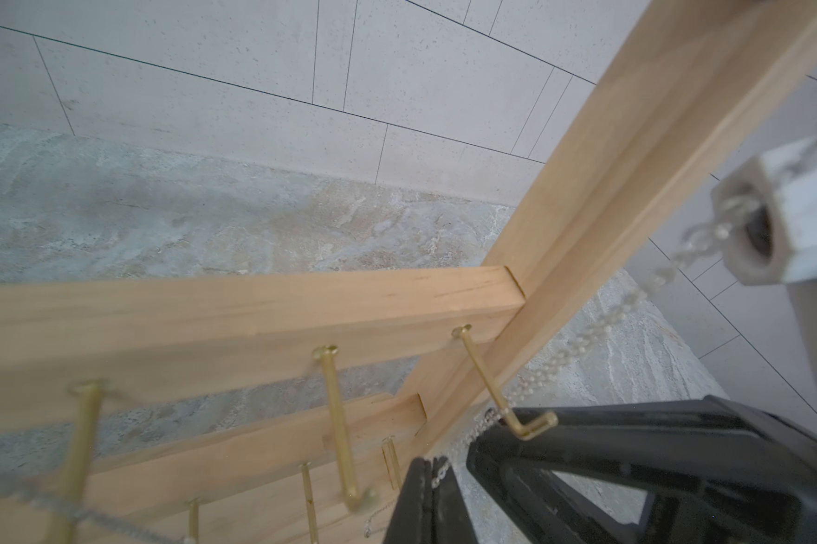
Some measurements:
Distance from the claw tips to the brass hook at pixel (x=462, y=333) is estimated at 4 cm.
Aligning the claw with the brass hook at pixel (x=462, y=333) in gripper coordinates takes 1 cm to the right and 4 cm up.
